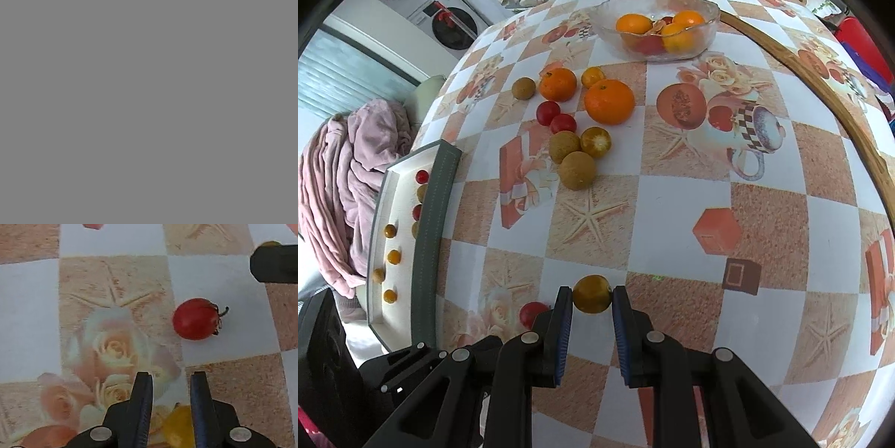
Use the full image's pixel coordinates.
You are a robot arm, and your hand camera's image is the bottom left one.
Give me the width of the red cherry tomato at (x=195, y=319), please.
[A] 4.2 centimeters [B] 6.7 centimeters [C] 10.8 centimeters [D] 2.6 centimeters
D
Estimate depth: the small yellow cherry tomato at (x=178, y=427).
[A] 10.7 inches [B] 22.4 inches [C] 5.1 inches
C
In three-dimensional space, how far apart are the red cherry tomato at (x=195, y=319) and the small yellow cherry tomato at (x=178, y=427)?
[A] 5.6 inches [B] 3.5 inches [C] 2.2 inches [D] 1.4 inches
C
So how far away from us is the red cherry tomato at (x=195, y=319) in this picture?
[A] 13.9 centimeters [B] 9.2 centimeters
A
